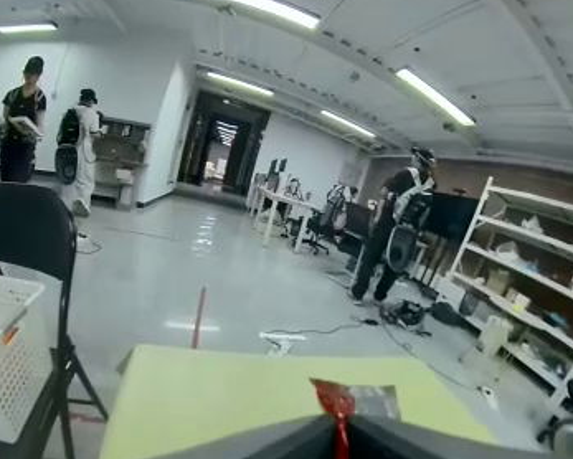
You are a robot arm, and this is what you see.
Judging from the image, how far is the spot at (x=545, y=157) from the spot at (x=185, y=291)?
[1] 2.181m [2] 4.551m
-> [2] 4.551m
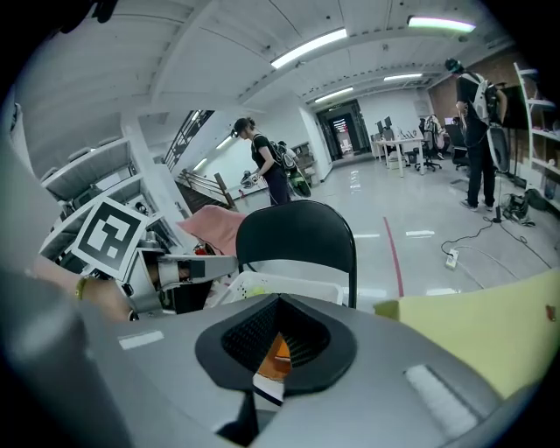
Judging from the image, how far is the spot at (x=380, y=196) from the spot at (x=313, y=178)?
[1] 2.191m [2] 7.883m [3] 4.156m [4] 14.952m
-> [1] 2.191m
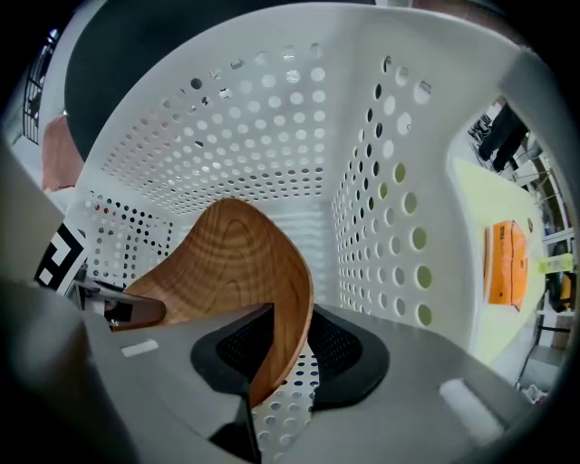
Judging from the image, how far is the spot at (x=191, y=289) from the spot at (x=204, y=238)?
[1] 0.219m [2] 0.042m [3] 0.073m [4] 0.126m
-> [3] 0.073m
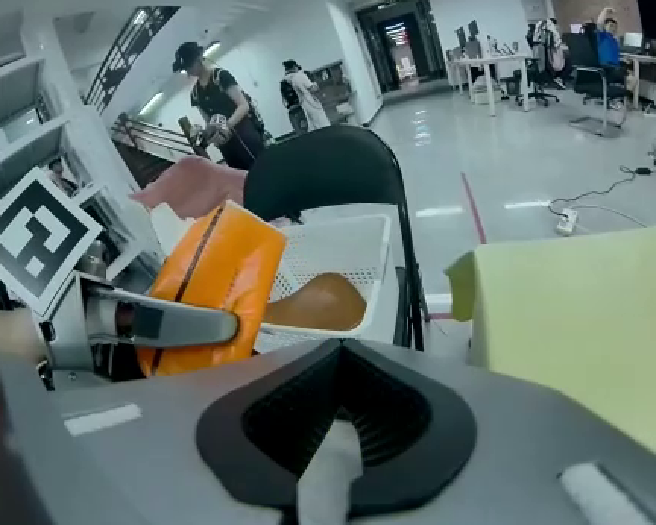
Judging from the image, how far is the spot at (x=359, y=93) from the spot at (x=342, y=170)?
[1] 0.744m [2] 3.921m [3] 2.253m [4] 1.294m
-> [2] 3.921m
